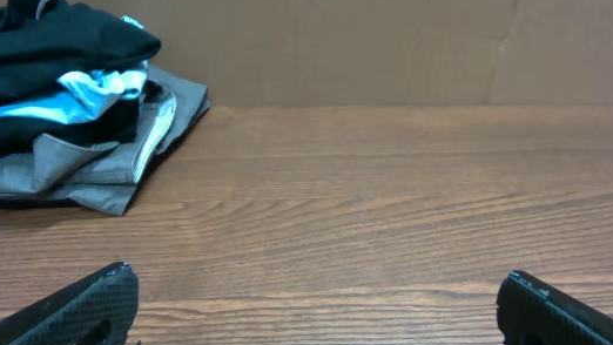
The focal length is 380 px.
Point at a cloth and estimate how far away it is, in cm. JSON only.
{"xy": [73, 106], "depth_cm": 32.9}
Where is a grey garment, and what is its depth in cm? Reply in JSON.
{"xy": [91, 176], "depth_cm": 35.1}
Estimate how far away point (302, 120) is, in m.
0.57
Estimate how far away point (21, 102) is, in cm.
31.9
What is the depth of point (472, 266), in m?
0.33
